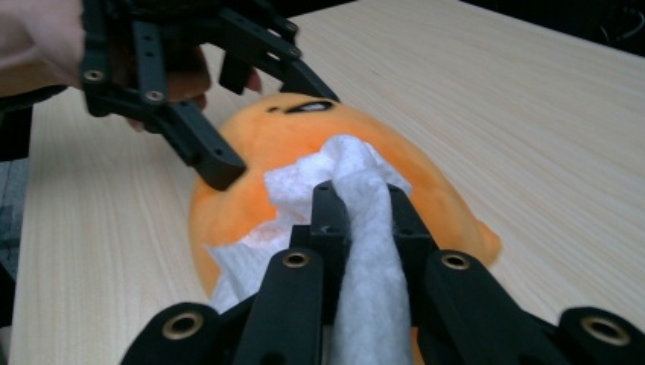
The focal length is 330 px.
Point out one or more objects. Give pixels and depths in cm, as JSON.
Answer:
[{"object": "plush toy", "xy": [251, 175], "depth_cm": 12.1}, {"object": "tissue", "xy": [343, 166], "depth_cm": 10.3}]

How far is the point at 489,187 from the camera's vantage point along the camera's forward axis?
24.1cm

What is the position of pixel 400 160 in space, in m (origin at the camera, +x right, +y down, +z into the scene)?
(0.030, -0.008, 0.126)

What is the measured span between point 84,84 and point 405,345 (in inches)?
5.84

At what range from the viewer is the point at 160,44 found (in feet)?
0.52

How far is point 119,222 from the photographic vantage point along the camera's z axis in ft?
0.78

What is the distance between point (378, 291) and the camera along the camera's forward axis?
6.6 cm

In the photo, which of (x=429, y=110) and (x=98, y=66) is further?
(x=429, y=110)

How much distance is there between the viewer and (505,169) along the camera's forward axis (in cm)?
25.3

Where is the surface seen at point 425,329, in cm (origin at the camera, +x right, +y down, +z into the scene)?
(2.1, 3.0, 6.7)

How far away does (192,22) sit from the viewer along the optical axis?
0.18 meters

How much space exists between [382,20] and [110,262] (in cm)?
46.2

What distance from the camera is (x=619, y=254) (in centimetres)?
19.6

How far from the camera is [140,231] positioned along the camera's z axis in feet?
0.75

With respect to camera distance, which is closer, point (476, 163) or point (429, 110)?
point (476, 163)

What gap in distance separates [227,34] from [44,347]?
198mm

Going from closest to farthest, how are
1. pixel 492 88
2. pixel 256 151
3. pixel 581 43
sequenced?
pixel 256 151
pixel 492 88
pixel 581 43

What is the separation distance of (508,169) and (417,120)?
89mm
